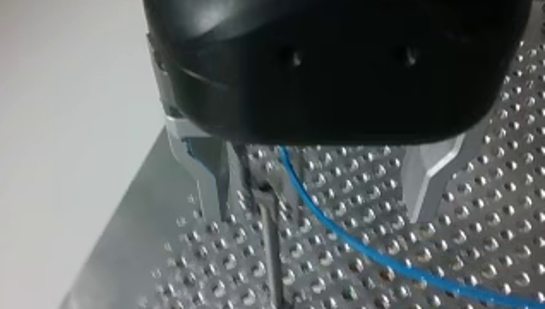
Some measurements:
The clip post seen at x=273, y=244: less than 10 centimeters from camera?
no
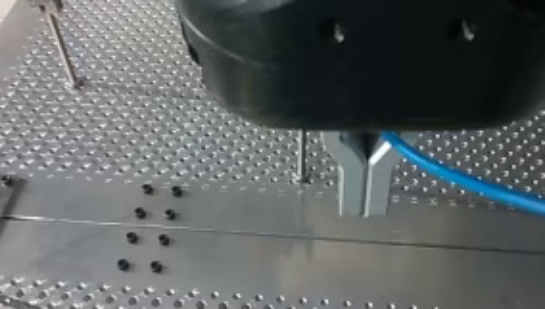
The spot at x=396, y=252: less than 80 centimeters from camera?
yes
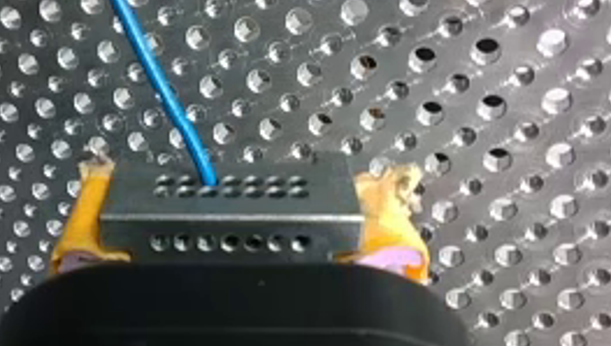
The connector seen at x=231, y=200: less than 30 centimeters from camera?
yes
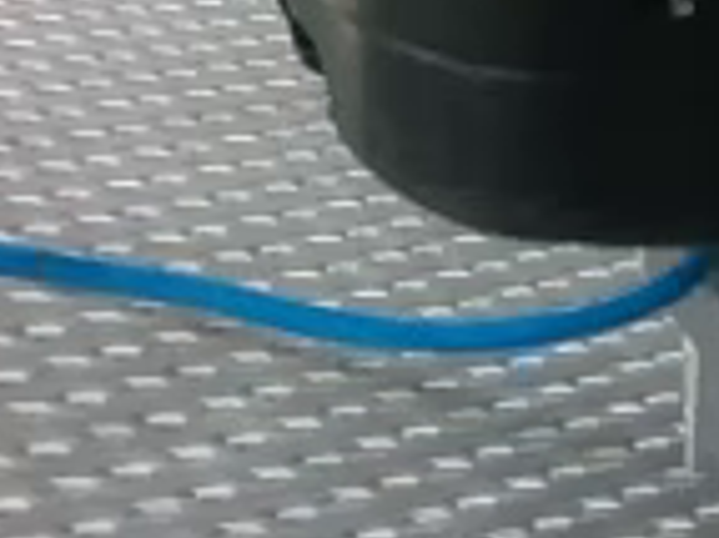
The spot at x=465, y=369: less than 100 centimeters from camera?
yes
